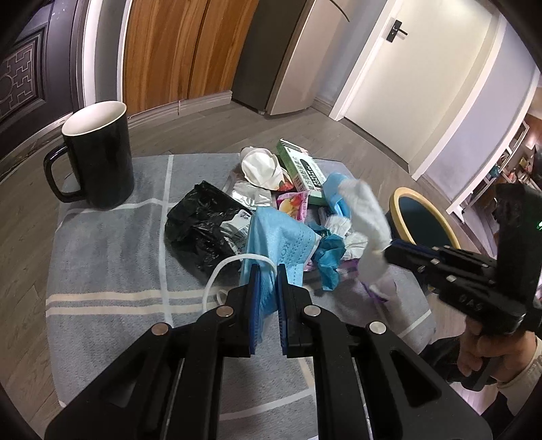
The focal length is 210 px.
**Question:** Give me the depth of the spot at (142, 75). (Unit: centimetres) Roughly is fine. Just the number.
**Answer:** 48

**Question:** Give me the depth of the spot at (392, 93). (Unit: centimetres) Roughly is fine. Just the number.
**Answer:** 117

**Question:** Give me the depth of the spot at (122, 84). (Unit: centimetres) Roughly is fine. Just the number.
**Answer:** 45

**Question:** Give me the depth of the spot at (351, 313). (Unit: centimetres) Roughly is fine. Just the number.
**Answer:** 22

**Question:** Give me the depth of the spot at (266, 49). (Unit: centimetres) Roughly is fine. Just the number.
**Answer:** 75

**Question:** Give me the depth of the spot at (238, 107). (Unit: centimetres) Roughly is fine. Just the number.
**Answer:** 99

